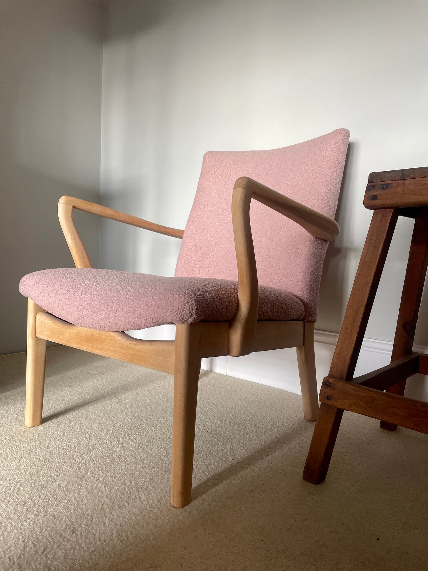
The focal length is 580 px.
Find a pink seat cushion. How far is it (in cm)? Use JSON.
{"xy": [145, 300], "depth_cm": 127.3}
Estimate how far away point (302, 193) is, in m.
1.814
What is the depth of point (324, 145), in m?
1.821
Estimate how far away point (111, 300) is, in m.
1.319
